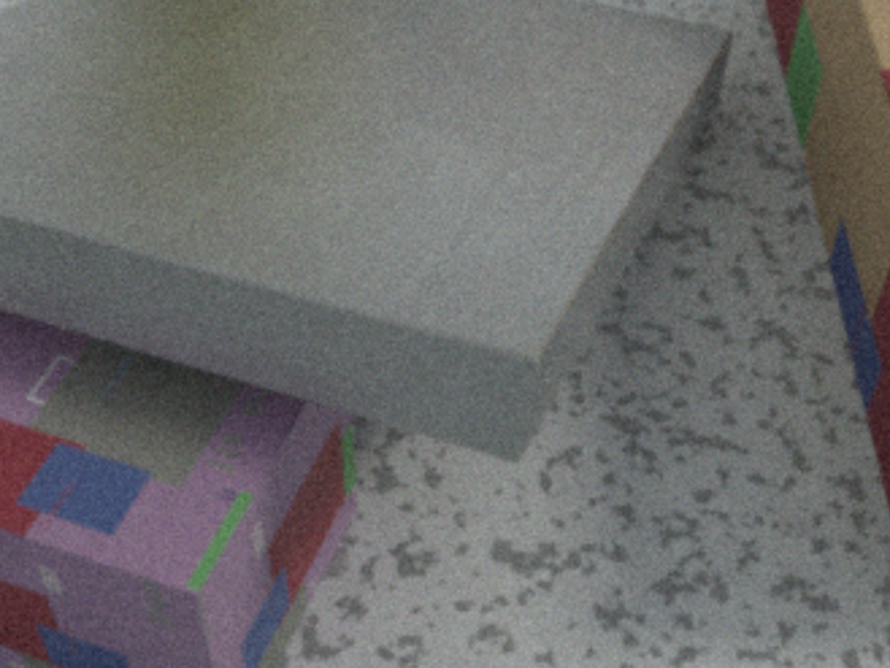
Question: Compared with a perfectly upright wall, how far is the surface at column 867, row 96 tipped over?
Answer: 0 deg

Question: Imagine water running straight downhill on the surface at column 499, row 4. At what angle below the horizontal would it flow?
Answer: 18 deg

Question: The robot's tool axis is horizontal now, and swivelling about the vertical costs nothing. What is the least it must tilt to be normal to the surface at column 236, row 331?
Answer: 18 deg

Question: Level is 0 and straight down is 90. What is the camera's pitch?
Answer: 47 deg

